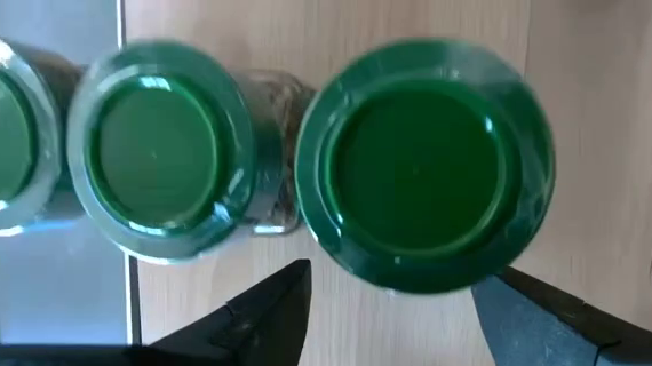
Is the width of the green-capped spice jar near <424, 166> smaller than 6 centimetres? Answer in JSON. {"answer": true}
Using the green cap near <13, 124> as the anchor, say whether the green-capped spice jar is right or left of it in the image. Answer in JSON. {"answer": "right"}
